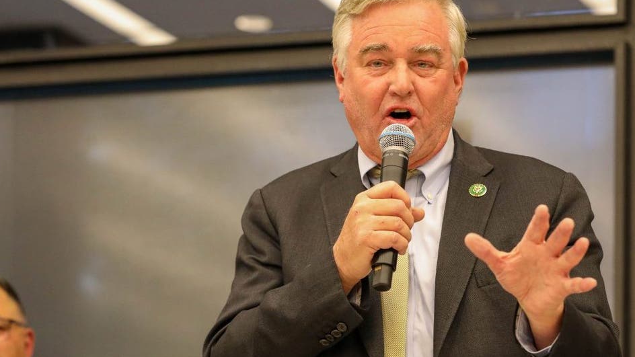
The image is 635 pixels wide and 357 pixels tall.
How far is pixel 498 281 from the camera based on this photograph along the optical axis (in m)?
4.51

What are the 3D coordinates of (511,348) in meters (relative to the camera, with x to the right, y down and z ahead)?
(0.40, 0.35, 4.78)

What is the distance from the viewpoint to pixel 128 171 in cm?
892

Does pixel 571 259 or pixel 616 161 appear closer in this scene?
pixel 571 259

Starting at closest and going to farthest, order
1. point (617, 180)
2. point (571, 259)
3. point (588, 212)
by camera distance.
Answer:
1. point (571, 259)
2. point (588, 212)
3. point (617, 180)

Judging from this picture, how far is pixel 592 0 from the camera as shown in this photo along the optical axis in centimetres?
791

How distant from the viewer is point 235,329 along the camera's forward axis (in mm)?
4908

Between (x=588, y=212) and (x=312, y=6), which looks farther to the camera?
(x=312, y=6)

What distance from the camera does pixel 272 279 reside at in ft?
16.9

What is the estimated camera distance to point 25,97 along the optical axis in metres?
9.14

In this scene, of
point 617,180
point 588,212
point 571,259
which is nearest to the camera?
point 571,259

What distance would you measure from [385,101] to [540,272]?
89cm

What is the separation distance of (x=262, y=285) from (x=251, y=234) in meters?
0.28

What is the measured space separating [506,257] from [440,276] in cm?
53

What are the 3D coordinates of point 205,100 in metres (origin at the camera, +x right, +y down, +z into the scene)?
(-0.43, -0.30, 8.83)

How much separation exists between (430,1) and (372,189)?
100 cm

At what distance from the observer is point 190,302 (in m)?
8.65

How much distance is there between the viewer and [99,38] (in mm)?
8896

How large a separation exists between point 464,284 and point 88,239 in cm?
428

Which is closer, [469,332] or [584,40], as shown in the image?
[469,332]

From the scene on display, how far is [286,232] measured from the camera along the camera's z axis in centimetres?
522

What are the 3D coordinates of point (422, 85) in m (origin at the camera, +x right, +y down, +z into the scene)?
(0.23, -0.20, 5.12)

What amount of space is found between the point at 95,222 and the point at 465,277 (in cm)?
426
